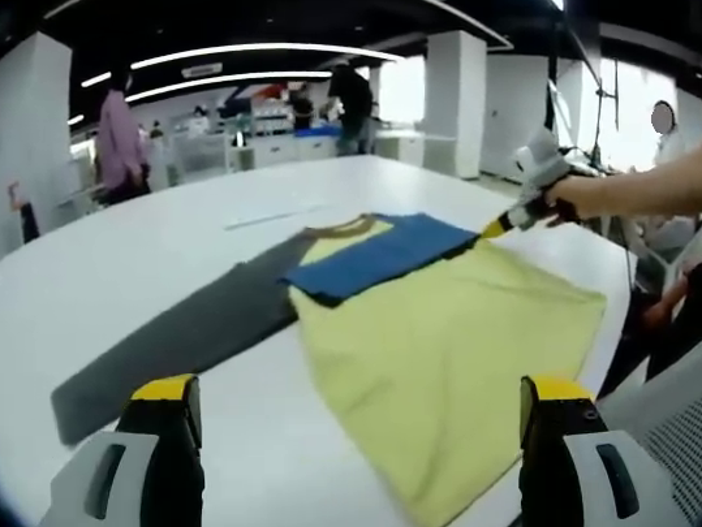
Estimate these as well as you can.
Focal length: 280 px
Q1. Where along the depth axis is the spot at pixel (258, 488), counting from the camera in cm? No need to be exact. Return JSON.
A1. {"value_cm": 13}

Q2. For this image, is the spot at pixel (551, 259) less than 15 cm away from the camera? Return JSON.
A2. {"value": false}

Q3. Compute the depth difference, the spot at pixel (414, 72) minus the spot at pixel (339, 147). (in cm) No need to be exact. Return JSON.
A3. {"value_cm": 195}

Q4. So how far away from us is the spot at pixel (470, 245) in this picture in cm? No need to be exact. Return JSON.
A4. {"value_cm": 41}

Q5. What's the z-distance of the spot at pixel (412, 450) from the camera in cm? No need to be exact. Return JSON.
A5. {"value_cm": 15}

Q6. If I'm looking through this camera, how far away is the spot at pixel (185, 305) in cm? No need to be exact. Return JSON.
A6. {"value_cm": 29}

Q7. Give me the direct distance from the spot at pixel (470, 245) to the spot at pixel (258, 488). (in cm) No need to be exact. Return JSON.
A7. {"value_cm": 42}

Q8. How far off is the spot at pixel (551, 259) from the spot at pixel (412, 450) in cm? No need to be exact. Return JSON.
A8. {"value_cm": 40}

